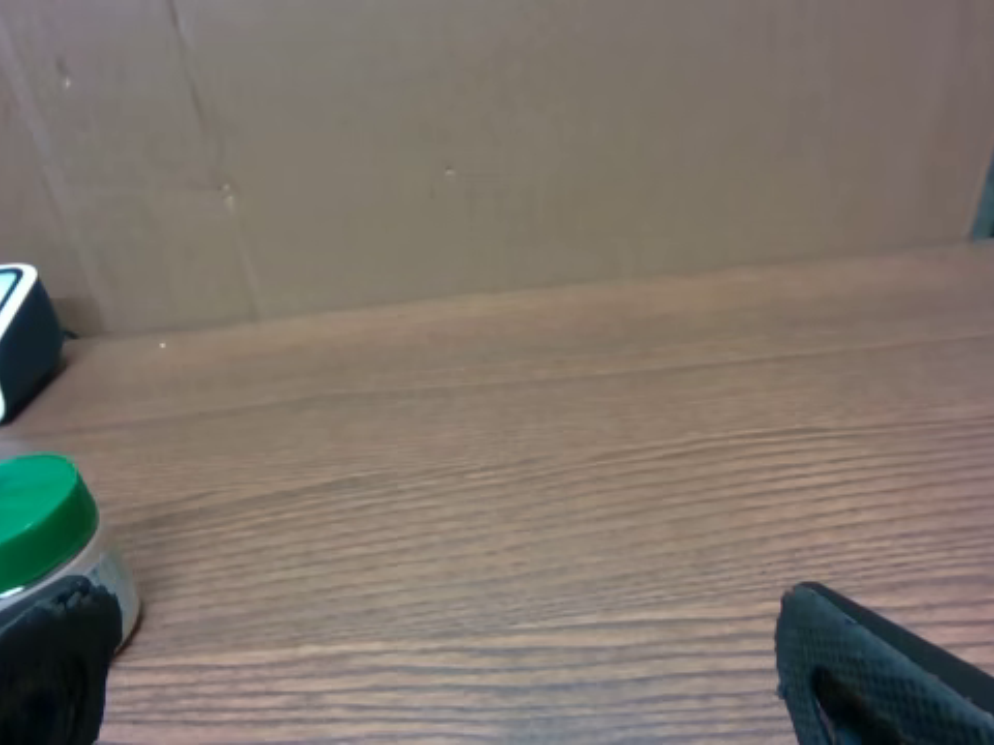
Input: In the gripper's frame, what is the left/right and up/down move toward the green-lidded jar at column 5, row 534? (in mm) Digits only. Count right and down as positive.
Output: (-176, 94)
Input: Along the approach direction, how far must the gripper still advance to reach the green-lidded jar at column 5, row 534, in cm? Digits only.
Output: 13
